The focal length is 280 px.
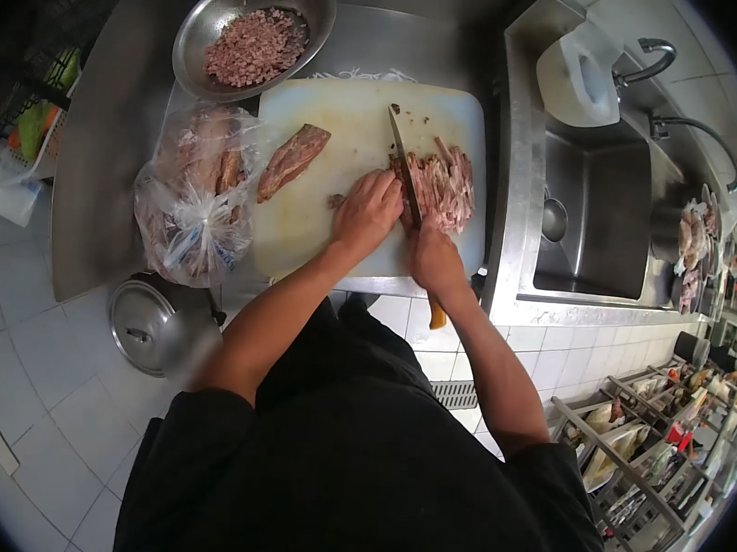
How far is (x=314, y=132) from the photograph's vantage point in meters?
0.370

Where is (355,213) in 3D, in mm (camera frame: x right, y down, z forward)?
(-17, -88, 387)

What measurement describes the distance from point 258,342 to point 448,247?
0.274 m

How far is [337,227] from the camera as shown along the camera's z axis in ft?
1.373

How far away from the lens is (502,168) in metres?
0.410

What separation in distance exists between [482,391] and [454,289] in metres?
0.142

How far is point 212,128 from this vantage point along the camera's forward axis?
1.102ft

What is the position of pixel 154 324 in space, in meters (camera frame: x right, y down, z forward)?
(-0.728, 0.163, 0.751)

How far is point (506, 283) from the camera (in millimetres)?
428

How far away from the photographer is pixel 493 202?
441mm

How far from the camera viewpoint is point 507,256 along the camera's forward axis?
41.9 centimetres

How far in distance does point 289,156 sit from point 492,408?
0.444m

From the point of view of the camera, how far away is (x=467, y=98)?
1.366ft

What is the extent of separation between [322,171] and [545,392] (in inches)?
75.51

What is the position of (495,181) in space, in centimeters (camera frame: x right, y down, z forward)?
(21.9, -16.3, 43.4)

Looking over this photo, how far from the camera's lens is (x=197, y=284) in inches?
14.34

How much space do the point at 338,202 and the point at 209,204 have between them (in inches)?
7.73
